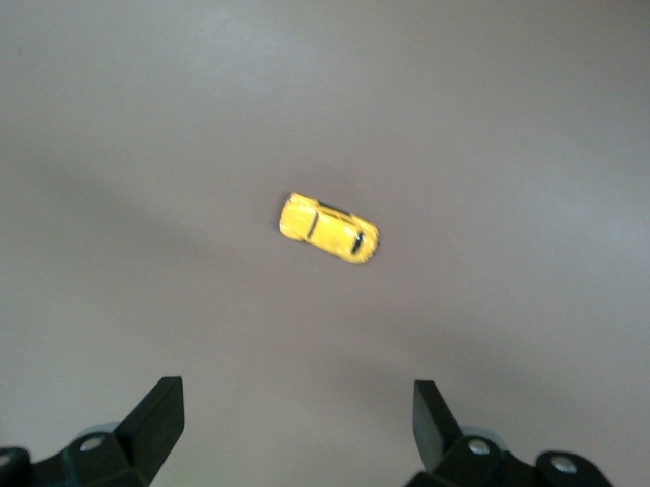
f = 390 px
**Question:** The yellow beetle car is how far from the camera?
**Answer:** 0.403m

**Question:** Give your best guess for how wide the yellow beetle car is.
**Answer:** 0.045m

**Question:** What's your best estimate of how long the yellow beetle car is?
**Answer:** 0.106m

